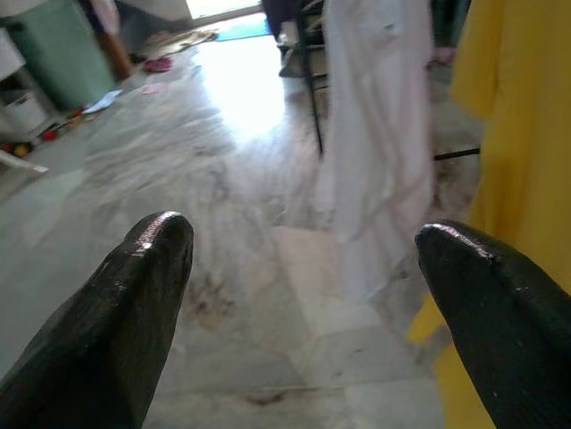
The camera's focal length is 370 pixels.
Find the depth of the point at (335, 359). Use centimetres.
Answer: 81.1
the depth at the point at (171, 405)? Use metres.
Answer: 0.799
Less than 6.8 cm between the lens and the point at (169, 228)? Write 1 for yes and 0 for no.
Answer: 0
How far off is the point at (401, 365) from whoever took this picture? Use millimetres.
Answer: 789
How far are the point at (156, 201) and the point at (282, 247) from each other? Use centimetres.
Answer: 53.4
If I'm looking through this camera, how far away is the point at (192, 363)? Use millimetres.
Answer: 846
